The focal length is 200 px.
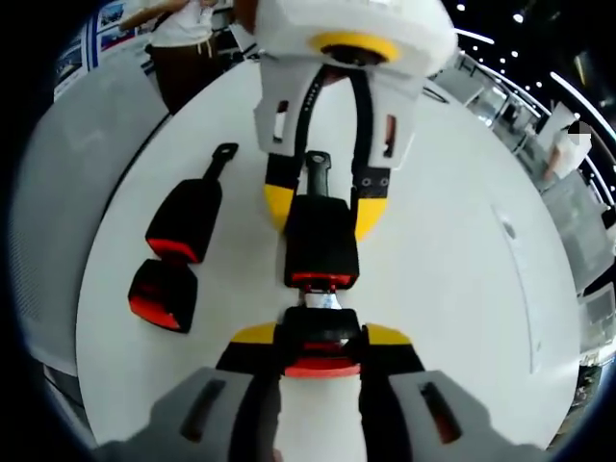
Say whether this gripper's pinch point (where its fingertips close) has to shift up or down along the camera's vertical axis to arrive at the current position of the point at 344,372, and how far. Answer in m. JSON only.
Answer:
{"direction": "down", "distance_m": 0.023}

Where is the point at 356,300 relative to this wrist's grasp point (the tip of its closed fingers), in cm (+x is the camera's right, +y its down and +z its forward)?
(2.8, -1.0, 2.5)

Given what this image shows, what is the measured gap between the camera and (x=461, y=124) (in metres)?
0.470

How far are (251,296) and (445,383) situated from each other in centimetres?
13.3

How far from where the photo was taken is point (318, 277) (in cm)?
13.2

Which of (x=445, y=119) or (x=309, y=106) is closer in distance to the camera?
(x=309, y=106)

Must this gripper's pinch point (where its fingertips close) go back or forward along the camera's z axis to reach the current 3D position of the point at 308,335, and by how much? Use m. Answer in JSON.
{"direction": "back", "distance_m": 0.020}

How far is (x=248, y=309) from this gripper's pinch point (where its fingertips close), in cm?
5.4

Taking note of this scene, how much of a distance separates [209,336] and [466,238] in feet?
0.945

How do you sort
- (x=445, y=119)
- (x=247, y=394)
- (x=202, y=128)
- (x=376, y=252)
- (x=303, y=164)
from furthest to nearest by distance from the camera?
(x=445, y=119)
(x=202, y=128)
(x=303, y=164)
(x=376, y=252)
(x=247, y=394)

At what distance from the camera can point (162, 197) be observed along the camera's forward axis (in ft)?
0.566

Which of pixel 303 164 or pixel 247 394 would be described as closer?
pixel 247 394

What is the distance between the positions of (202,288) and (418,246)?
19.9 centimetres

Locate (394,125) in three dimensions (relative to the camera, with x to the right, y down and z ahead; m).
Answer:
(0.047, -0.065, 0.101)

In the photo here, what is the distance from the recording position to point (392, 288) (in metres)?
0.160

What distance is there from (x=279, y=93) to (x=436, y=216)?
8.39 inches

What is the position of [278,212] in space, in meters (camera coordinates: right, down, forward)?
(-0.027, -0.017, 0.148)

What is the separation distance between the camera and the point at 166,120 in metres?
0.256

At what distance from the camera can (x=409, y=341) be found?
0.080m

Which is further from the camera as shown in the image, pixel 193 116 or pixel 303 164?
pixel 193 116

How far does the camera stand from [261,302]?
0.140 m

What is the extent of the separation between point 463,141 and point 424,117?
0.122 meters

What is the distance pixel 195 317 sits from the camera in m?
0.125

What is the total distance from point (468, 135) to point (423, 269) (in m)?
0.553

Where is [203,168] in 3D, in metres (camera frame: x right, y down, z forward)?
(-0.128, -0.076, 0.200)

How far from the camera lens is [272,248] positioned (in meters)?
0.163

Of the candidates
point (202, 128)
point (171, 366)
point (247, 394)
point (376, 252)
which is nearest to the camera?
point (247, 394)
